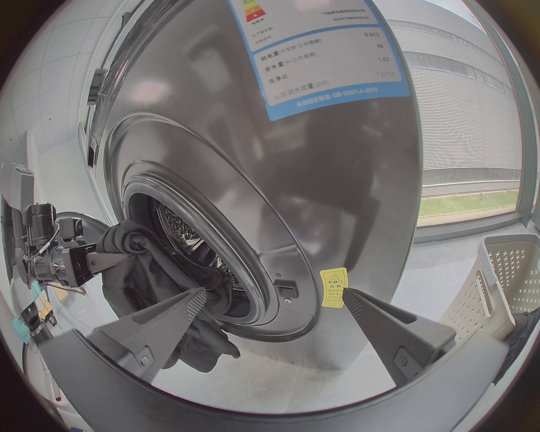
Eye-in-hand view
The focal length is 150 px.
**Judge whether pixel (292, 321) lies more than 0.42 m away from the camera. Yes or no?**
no

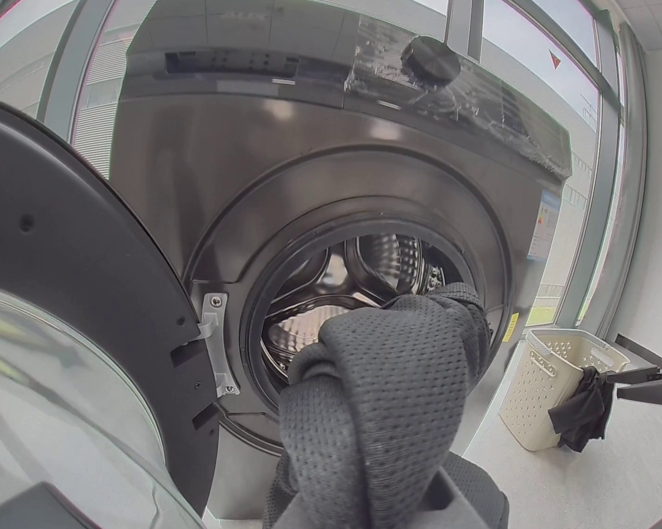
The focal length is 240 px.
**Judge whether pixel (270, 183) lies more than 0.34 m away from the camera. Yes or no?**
no

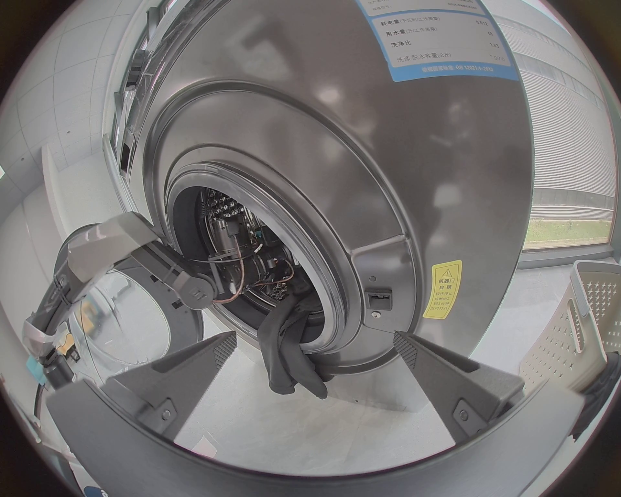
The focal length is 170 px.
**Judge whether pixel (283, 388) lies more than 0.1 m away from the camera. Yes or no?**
yes

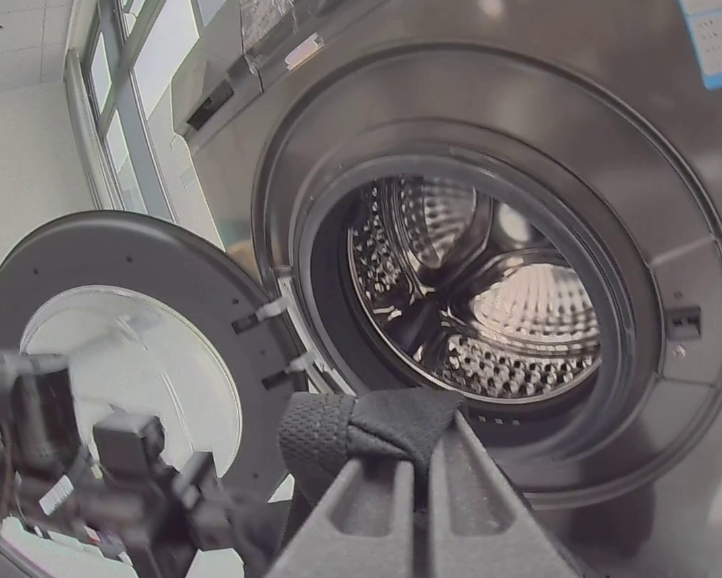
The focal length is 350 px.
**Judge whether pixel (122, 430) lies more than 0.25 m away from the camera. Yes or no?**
no

